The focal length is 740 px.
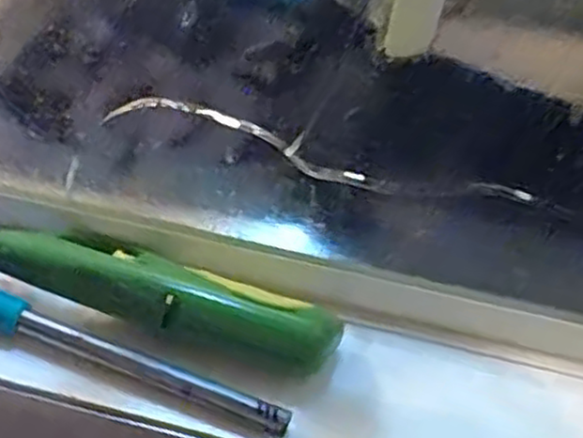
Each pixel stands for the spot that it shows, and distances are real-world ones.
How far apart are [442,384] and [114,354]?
12.9cm

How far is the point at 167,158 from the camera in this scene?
11.39 inches

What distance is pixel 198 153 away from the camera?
0.937 feet

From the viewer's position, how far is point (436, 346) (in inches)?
12.54

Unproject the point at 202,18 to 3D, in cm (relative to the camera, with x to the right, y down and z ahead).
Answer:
(-3.0, -6.8, 25.1)

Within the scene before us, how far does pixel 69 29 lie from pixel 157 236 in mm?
95

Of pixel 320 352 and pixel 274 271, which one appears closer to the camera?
pixel 320 352

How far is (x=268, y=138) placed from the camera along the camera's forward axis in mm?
276

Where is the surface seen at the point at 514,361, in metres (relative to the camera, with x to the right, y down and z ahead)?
(0.090, 0.059, 0.321)

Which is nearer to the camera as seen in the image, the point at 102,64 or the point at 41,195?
the point at 102,64

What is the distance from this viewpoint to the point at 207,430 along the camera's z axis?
0.885ft

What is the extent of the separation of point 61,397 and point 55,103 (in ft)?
0.371

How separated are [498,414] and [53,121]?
20.6cm

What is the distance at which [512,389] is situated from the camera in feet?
1.010

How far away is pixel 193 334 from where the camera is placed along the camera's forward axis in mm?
283

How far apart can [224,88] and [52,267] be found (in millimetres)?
98

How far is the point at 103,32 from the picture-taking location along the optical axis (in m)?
0.258

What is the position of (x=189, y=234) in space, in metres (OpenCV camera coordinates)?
(-0.043, 0.007, 0.309)

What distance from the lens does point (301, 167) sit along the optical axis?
0.282 metres

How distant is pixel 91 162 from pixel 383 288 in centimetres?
13.0
